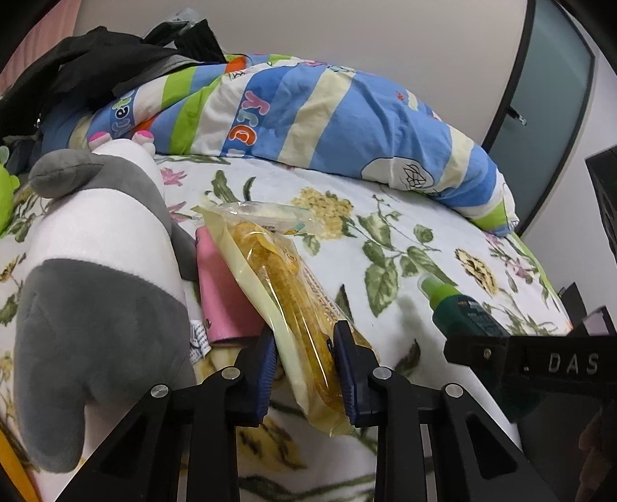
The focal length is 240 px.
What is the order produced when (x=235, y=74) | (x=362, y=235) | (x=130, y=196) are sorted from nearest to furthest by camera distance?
(x=130, y=196) → (x=362, y=235) → (x=235, y=74)

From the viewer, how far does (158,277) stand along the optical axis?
4.49 inches

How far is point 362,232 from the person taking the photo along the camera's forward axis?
28.9 centimetres

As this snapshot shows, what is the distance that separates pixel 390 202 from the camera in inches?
14.66

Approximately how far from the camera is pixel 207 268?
0.556ft

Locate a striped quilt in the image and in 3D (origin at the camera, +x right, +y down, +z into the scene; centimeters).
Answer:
(329,114), at (3.1, -20.3, 31.9)

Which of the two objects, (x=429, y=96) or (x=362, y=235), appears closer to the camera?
(x=362, y=235)

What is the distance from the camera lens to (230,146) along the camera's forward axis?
358mm

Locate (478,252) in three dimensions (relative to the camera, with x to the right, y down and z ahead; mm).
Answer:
(286, -1, 337)

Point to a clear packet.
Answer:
(262,211)

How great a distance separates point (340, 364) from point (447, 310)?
0.316 ft

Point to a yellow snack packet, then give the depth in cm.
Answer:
[294,287], 11.8 cm

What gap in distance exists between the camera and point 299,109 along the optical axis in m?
0.326

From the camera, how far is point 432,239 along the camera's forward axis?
0.325 metres

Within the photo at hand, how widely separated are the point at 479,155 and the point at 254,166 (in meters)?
0.393

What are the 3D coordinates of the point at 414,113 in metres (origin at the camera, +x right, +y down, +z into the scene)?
(0.174, -0.230, 0.326)

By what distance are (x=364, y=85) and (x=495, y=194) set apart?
1.037 feet

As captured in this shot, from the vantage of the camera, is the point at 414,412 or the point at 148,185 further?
the point at 148,185

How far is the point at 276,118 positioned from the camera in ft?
1.112

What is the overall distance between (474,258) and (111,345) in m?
0.429

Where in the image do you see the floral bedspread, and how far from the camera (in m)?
(388,248), 0.281 m
